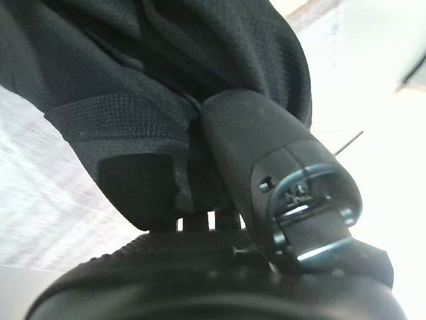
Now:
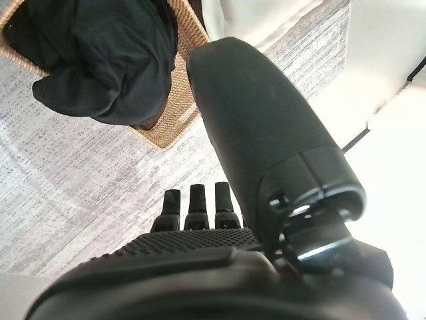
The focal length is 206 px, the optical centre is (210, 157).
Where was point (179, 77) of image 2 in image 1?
hidden
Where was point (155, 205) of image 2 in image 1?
hidden
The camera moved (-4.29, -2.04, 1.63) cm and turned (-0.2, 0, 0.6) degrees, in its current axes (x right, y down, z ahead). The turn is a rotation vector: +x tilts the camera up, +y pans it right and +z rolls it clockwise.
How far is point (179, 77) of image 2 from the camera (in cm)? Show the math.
In image 1: hidden, so can't triangulate
Depth by eye ≈ 61.2 cm
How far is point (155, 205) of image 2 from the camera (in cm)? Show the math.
In image 1: hidden, so can't triangulate
Depth by eye ≈ 124.4 cm
